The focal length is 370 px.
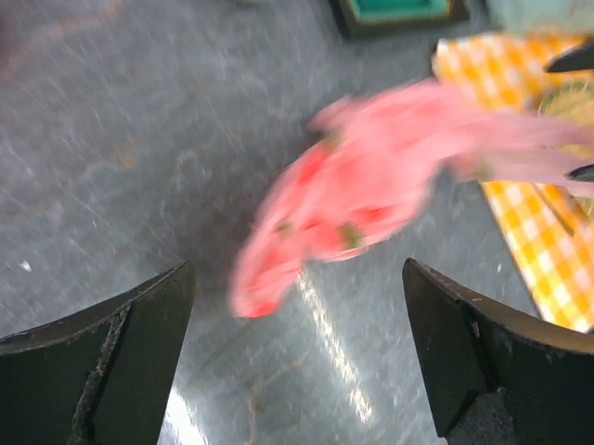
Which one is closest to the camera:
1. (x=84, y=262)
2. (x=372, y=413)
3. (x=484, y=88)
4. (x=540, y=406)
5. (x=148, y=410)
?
(x=540, y=406)

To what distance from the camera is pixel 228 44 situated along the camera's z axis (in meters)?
0.41

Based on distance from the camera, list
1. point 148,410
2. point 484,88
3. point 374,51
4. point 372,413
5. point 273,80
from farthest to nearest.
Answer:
point 484,88, point 374,51, point 273,80, point 372,413, point 148,410

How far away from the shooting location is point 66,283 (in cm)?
32.5

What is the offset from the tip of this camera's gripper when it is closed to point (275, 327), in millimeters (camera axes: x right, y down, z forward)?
(-27, 90, 229)

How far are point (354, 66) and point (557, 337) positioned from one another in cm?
45.0

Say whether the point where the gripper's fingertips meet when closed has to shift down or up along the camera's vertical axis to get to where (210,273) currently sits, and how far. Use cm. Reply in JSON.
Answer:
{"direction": "down", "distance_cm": 3.2}

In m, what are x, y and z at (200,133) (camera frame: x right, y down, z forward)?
(-0.109, -0.096, 0.386)

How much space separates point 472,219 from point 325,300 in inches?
9.34

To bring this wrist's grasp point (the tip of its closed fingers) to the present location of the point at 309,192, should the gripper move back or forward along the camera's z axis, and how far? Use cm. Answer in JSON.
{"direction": "forward", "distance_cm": 14.5}

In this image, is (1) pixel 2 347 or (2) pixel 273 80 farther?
(2) pixel 273 80

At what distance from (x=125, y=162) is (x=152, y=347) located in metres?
0.30

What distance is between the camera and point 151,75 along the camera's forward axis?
1.244 feet

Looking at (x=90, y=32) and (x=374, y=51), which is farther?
(x=374, y=51)

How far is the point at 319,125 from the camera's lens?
1.421 feet

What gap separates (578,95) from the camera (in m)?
0.56

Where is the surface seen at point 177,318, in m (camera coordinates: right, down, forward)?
(-0.045, 0.034, 0.130)

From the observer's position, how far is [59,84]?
35.0 centimetres

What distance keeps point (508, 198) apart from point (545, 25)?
0.891ft

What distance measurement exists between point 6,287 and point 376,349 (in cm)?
36.4

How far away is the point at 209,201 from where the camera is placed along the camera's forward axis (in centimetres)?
37.8

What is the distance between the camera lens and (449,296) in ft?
0.34

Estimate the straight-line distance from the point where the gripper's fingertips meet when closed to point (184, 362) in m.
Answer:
0.25

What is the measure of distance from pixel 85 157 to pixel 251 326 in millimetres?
232

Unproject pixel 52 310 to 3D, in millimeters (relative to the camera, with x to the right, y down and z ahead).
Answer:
(-221, 77, 319)

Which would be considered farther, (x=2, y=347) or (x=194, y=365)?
(x=194, y=365)

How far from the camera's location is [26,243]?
321 millimetres
